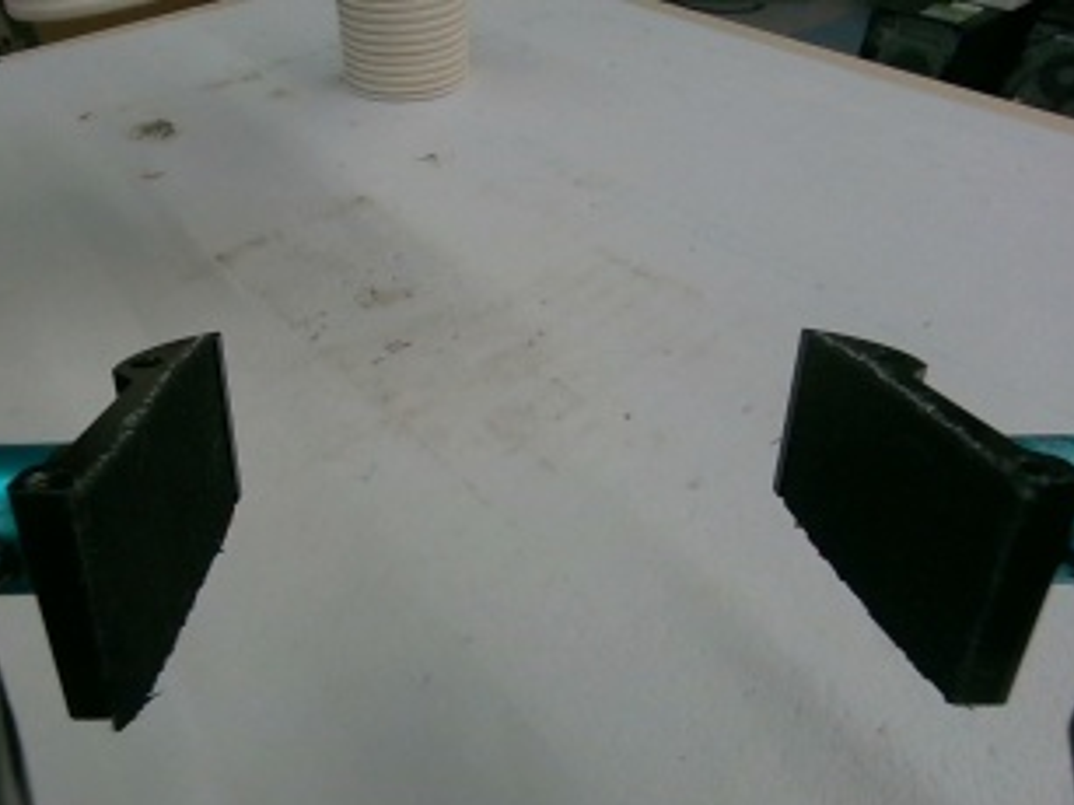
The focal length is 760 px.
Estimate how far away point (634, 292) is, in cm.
28.4
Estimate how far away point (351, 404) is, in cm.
24.7
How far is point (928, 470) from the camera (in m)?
0.082
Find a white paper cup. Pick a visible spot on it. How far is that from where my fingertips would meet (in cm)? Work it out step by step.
Where the fingertips would meet: pixel (507, 463), depth ≈ 11.2 cm
White paper cup: pixel (404, 36), depth ≈ 40.1 cm
Ahead = object depth - fingertip depth = 40.1 - 11.2 = 28.9 cm
Right of the fingertips ≈ -3.2 cm
Down from the fingertips ≈ -20.8 cm
Total distance = sqrt(ahead^2 + right^2 + down^2) = sqrt(28.9^2 + (-3.2)^2 + (-20.8)^2) = 35.8 cm
